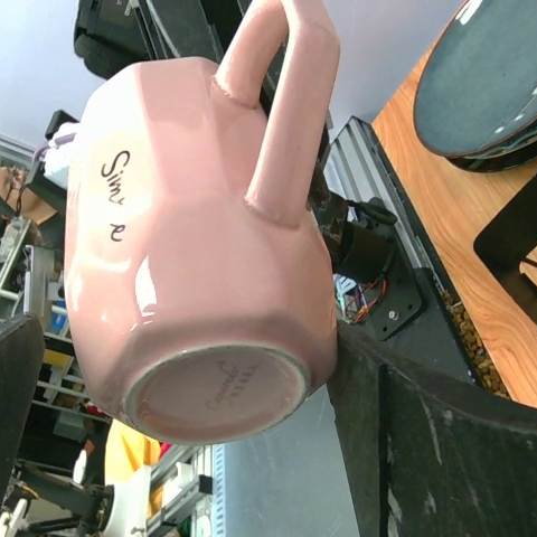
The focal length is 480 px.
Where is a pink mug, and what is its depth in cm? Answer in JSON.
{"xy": [203, 313], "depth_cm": 10.3}
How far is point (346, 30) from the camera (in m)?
0.69
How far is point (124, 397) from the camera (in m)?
0.11
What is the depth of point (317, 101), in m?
0.12
